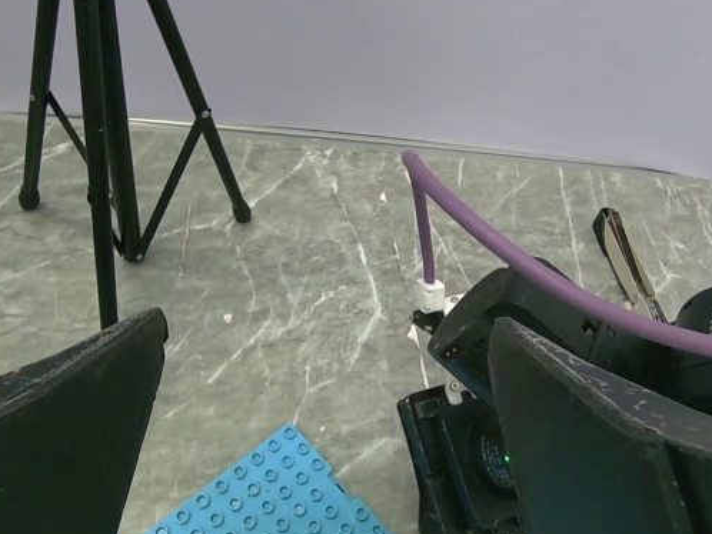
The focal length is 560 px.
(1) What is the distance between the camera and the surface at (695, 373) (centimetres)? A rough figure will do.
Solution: 21 cm
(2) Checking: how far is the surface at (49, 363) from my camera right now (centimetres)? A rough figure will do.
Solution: 10 cm
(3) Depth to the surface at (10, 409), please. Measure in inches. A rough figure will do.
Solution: 3 in
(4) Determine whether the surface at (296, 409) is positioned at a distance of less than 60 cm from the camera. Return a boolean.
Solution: true
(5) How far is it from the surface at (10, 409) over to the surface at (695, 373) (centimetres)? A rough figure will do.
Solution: 22 cm
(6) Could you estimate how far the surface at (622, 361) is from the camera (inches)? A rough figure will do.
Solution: 10 in
